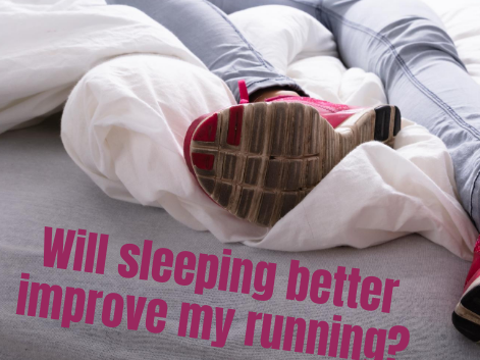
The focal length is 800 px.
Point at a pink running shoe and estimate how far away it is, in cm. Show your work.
Location: (277, 149)
Edges: (192, 173), (400, 116)
Size in the image = √((400 − 192)² + (173 − 116)²) = 216 px
Physical size ≈ 19.9 cm
Distance from the camera = focal length × physical size ÷ size in the image = 800 × 19.9 ÷ 216 = 73.7 cm
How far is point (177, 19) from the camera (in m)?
1.06
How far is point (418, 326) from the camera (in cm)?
69.6
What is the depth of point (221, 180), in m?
0.73
